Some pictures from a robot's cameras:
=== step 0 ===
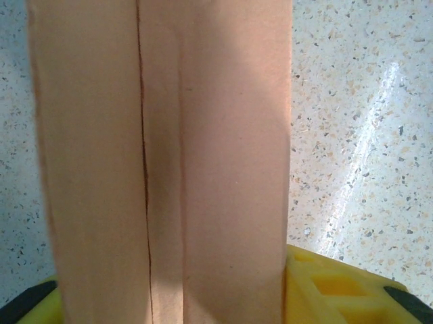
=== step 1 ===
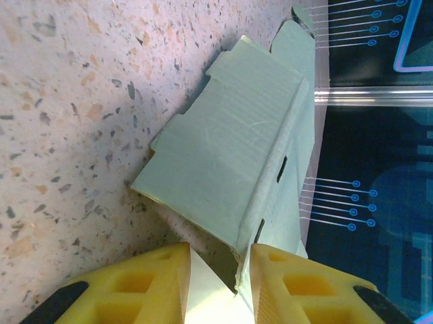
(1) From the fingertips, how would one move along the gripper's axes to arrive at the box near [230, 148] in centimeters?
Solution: right: 0.4, up: 3.2, forward: 2.5
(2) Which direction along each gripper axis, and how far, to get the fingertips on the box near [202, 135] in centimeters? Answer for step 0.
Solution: left: 0.4, up: 4.9, back: 0.5
